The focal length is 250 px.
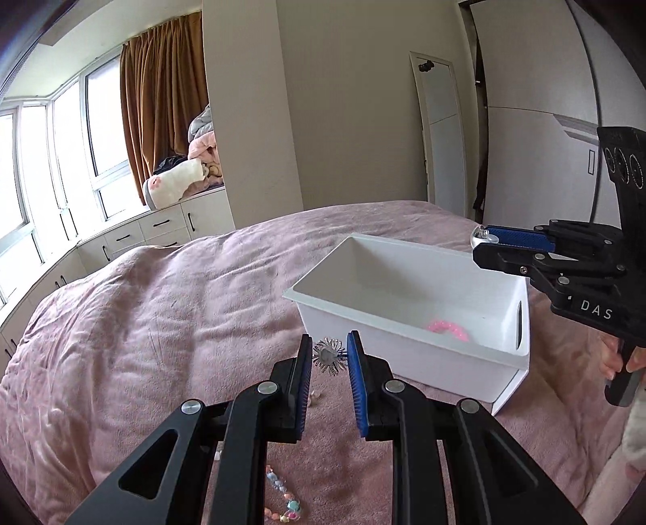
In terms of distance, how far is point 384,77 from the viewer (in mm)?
1055

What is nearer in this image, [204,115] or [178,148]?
[204,115]

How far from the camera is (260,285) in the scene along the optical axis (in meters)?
0.479

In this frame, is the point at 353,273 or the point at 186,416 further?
the point at 353,273

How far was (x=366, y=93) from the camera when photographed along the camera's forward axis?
42.78 inches

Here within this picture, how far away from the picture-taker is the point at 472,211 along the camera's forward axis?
1.657m

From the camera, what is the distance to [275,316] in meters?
0.397

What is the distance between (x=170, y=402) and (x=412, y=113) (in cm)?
167.7

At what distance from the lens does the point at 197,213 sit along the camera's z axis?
1.399 metres

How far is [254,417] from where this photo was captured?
0.063 m

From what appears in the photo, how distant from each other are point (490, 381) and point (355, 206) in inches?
27.00

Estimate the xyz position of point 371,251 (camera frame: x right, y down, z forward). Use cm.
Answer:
(7.4, -4.4, 39.7)

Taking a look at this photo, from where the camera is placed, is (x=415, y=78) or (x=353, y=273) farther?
(x=415, y=78)

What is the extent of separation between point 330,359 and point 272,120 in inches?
47.25

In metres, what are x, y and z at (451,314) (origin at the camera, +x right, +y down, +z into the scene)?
(0.199, 0.056, 0.352)

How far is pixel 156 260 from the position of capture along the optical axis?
1.984ft

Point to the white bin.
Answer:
(404, 324)

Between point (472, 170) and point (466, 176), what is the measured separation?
134 millimetres
